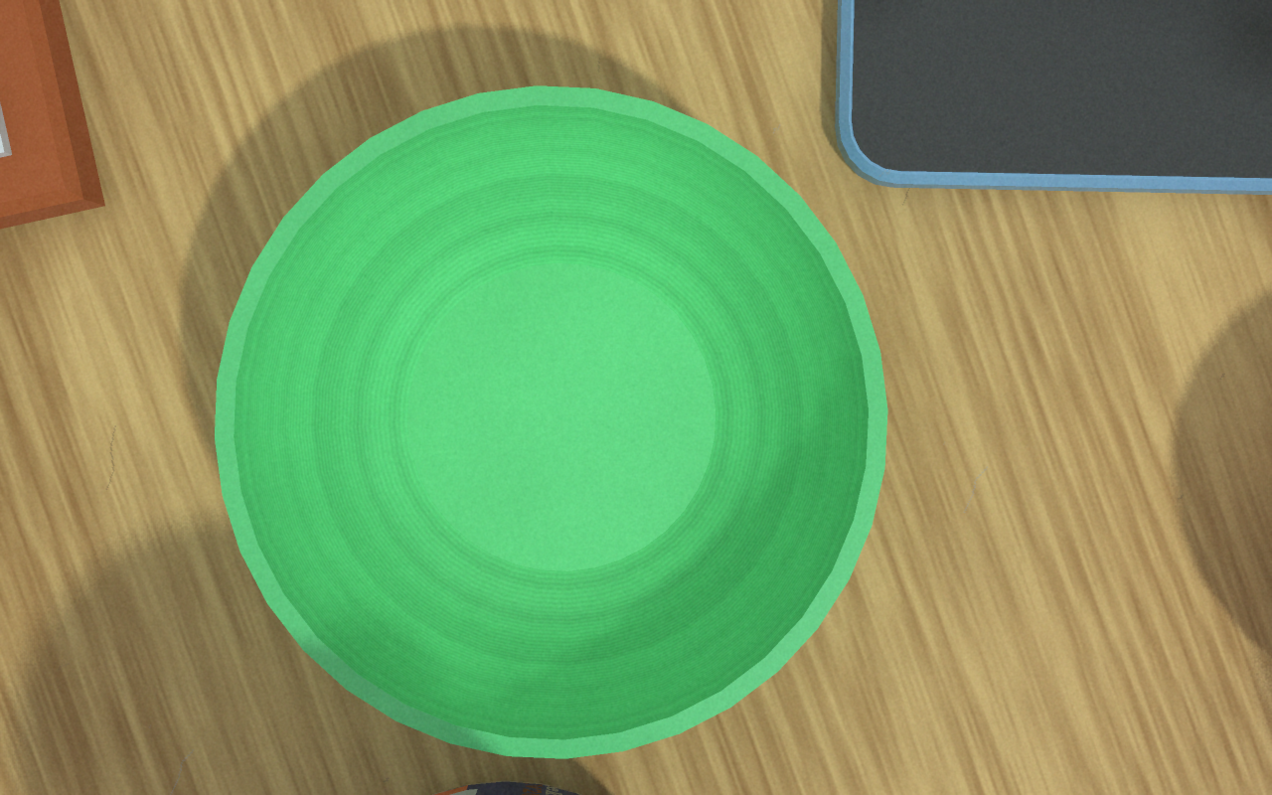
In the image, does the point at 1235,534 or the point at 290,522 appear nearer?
the point at 290,522

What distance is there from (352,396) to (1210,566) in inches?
6.16

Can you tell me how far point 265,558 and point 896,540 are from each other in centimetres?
11.1

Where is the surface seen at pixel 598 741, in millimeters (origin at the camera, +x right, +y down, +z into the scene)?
(-6, 54, 221)

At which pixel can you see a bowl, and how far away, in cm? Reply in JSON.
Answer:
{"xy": [551, 421], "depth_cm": 25.1}

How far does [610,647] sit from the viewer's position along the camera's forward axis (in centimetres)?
24.1

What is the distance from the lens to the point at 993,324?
0.837 feet

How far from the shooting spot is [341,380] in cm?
24.2

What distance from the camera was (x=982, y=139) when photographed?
0.246 m

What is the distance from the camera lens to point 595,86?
25.4cm

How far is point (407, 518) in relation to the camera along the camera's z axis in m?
0.248

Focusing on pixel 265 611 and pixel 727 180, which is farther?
pixel 265 611

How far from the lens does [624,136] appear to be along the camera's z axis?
227 mm

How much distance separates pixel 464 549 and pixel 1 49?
0.381ft

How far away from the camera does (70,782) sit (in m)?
0.257

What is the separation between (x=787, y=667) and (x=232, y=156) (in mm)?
136

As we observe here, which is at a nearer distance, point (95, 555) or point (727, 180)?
point (727, 180)

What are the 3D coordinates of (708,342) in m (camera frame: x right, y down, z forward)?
(0.013, -0.010, 0.250)
